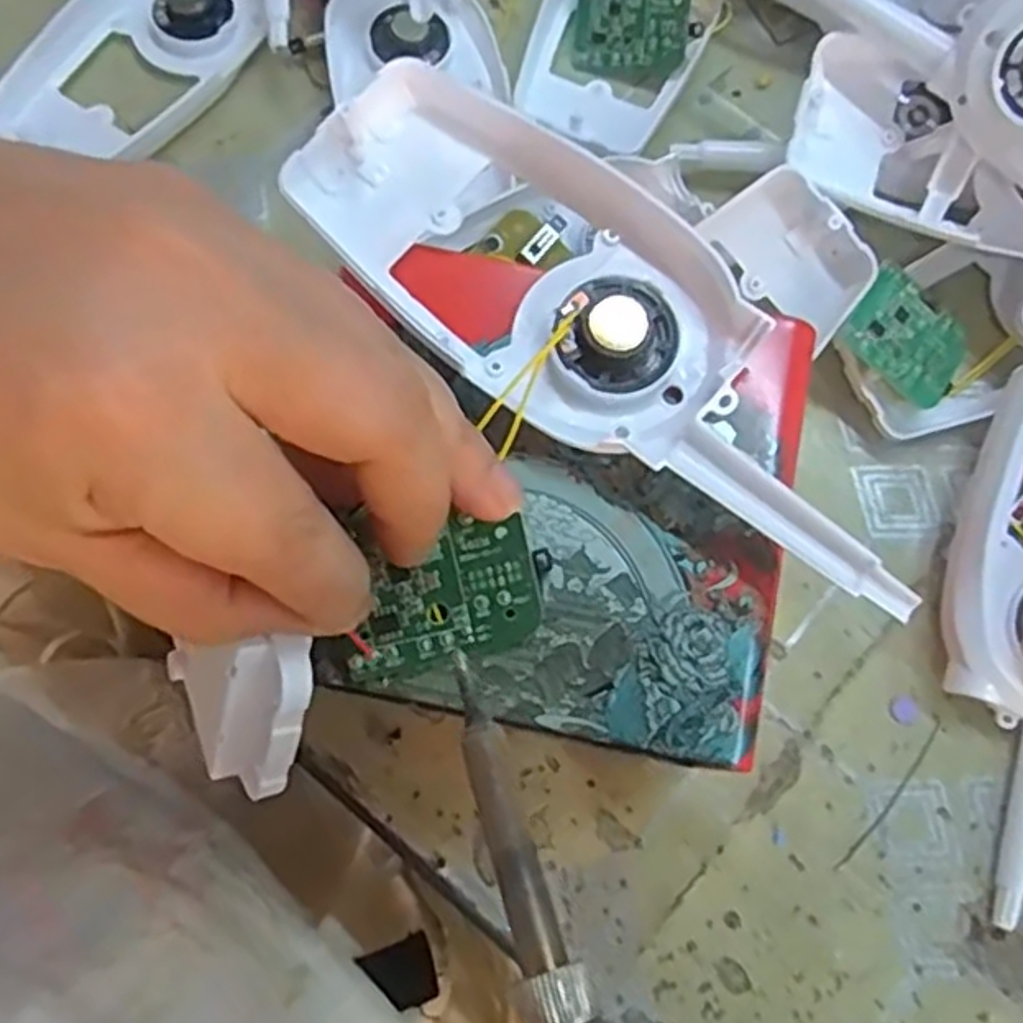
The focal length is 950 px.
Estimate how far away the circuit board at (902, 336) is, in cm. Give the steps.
Edge pixels: (860, 300), (953, 384)
Real span ≈ 4.1 cm
Apparent span = √((953 - 860)² + (384 - 300)²) = 125 px
Distance = focal length × real span / apparent span = 950 × 4.1 / 125 = 31.2 cm
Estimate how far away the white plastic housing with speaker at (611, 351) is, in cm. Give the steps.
Edge pixels: (308, 144), (919, 606)
Real span ≈ 17.7 cm
Apparent span = √((919 - 308)² + (606 - 144)²) = 766 px
Distance = focal length × real span / apparent span = 950 × 17.7 / 766 = 22.0 cm
